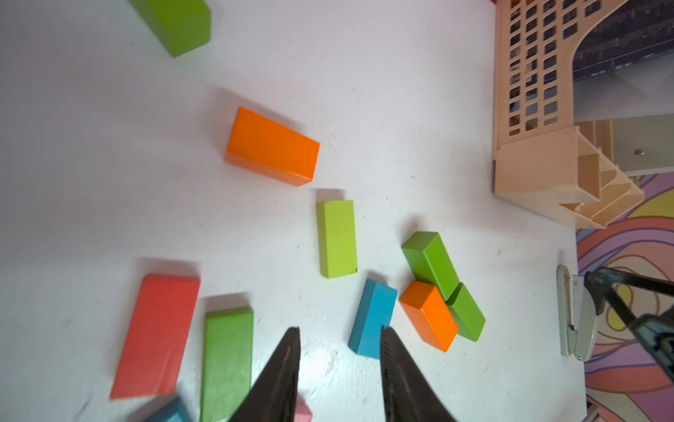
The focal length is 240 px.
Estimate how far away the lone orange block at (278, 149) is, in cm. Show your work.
Actual size ≈ 5.9 cm
Edge pixels: (231, 133), (316, 163)
Apparent size = sqrt((316 - 231)^2 + (163 - 133)^2) = 90 px
Distance = focal length * actual size / apparent size = 240 * 5.9 / 90 = 15.7 cm
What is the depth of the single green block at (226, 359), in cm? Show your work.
Actual size ≈ 3.0 cm
Edge pixels: (203, 359), (251, 361)
Apparent size = sqrt((251 - 203)^2 + (361 - 359)^2) = 48 px
Distance = focal length * actual size / apparent size = 240 * 3.0 / 48 = 15.0 cm
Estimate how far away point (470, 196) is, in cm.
32.3
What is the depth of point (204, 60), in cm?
16.8
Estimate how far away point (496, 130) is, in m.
0.357
